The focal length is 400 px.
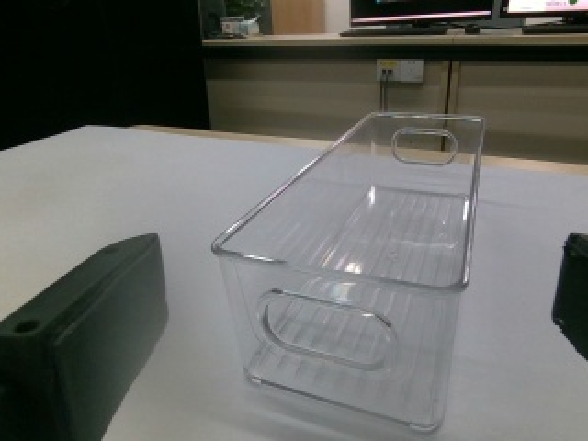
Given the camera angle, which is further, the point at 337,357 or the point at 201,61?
the point at 201,61

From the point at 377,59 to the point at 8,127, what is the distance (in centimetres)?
118.0

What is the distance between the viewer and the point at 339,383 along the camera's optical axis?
176mm

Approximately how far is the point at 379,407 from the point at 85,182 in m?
0.41

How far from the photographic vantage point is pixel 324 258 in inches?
11.22

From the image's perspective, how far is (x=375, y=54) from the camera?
4.702 feet

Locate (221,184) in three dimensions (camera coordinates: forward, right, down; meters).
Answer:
(0.424, -0.075, -0.038)

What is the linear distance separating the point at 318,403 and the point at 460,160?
10.27 inches

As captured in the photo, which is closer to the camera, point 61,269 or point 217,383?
point 217,383

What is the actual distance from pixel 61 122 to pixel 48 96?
0.274 feet

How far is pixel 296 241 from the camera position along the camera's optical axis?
0.24 meters

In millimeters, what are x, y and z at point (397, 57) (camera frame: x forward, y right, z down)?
(1402, 374, -583)

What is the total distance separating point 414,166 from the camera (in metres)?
0.38

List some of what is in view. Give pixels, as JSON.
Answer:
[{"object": "bin", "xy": [366, 267]}]

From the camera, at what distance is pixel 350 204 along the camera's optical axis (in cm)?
33.2

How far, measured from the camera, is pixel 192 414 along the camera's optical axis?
183mm

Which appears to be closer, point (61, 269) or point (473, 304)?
point (473, 304)

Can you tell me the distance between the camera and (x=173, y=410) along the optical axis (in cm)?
18.6
